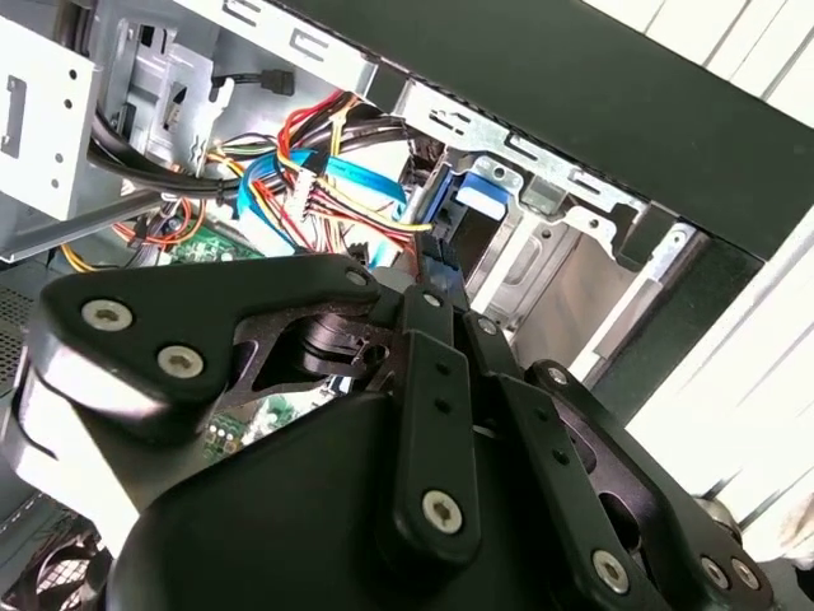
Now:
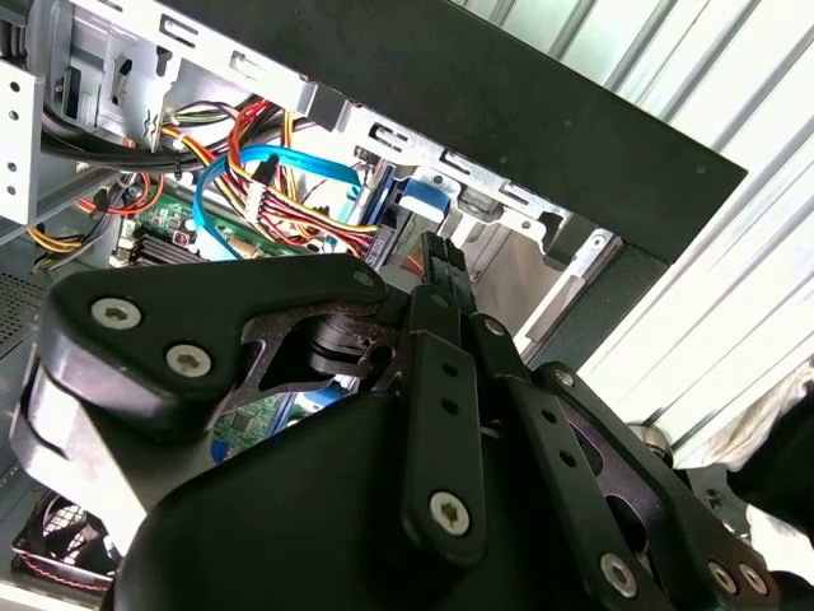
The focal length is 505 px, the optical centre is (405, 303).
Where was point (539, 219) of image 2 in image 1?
[611, 213]
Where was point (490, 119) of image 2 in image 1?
[562, 95]
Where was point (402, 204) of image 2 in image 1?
[459, 198]
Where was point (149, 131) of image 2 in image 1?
[195, 156]
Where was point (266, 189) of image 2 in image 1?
[316, 180]
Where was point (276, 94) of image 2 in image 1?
[335, 75]
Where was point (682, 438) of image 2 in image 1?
[749, 516]
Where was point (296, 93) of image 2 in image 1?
[356, 73]
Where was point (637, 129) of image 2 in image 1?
[725, 104]
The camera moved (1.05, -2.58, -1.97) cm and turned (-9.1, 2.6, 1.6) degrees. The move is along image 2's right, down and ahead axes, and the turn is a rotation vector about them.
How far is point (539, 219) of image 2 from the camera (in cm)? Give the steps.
Same point in image 1: (611, 213)
Lens distortion: small
Without the rotation = (611, 213) rotated by (9.1, -2.6, -1.6) degrees = (589, 124)
Shift in y = 124 - 219 = -95 px
Pixels from centre = 124 - 303 = -179 px
Depth = (focal length * move down - pixels from centre * move ahead) / shift = (505 * (-2.58) - (-179) * (-1.97)) / (-95) = (-1302.9 - 352.63) / (-95) = -1655.53 / (-95) = 17.4 cm
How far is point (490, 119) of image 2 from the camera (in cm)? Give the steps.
Same point in image 1: (562, 95)
Lens distortion: small
Without the rotation = (562, 95) rotated by (9.1, -2.6, -1.6) degrees = (542, -7)
Shift in y = -7 - 119 = -126 px
Pixels from centre = -7 - 303 = -310 px
Depth = (focal length * move down - pixels from centre * move ahead) / shift = (505 * (-2.58) - (-310) * (-1.97)) / (-126) = (-1302.9 - 610.7) / (-126) = -1913.6 / (-126) = 15.2 cm
